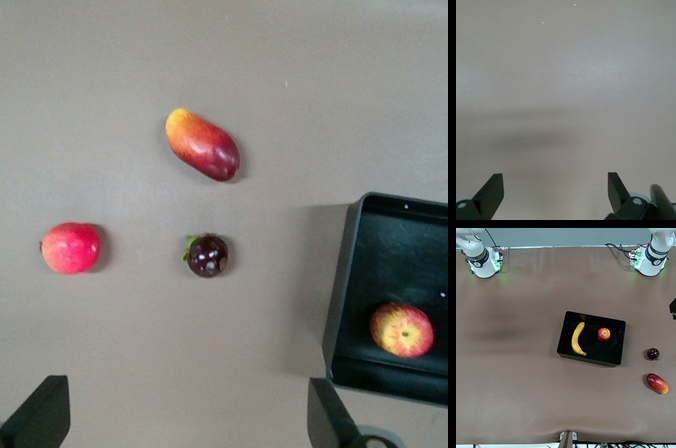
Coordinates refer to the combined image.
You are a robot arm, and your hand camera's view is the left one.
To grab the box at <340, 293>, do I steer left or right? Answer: Right.
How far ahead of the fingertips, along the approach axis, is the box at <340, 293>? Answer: Still 33.6 cm.
